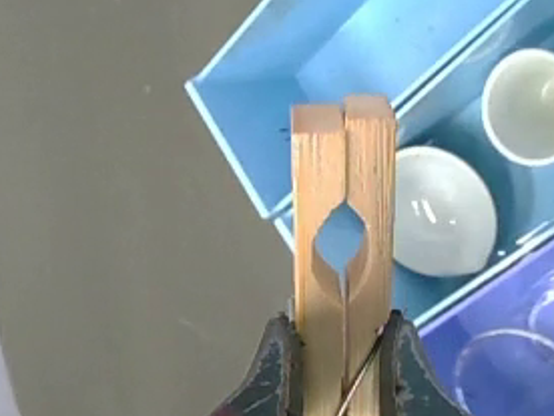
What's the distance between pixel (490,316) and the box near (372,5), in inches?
6 in
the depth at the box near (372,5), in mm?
383 mm
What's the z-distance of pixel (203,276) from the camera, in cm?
51 cm
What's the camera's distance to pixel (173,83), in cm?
49 cm
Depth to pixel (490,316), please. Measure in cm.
38 cm
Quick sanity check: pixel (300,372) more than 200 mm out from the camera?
No
